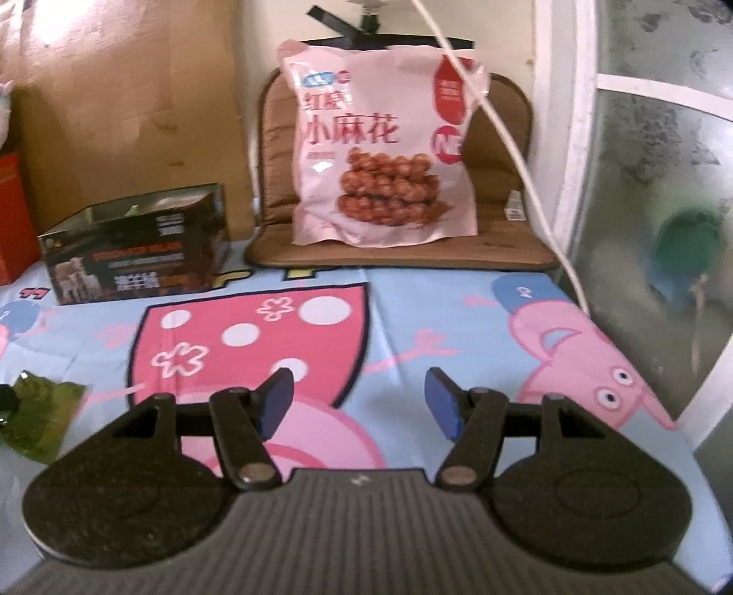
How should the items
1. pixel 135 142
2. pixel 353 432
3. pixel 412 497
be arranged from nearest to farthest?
pixel 412 497, pixel 353 432, pixel 135 142

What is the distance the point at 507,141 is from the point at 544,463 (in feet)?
0.881

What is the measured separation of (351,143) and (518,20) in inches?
13.44

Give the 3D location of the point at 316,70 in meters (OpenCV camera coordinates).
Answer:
(-0.041, -0.226, 0.293)

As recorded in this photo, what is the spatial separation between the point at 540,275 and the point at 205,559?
36.7cm

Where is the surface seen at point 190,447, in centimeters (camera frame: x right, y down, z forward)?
(-8.8, 8.2, 15.2)

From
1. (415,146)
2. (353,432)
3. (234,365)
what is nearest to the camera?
(353,432)

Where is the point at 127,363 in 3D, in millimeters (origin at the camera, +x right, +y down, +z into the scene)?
(-170, 52, 207)

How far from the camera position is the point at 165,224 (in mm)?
261

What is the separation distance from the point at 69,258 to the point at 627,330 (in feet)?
2.129

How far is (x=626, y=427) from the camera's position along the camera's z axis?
15.4 centimetres

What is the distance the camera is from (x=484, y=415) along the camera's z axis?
0.078m

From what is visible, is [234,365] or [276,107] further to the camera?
[276,107]

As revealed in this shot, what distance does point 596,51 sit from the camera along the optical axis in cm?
27.9

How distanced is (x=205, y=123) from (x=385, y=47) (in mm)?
249

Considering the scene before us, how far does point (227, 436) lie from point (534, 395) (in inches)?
7.32

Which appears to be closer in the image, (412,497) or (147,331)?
(412,497)

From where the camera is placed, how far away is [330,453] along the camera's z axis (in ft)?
0.520

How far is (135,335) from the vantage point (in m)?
0.237

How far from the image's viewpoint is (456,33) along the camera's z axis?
0.346 meters

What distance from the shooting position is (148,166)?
1.275 ft

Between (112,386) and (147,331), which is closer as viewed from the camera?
(112,386)

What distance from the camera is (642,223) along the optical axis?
0.298 m
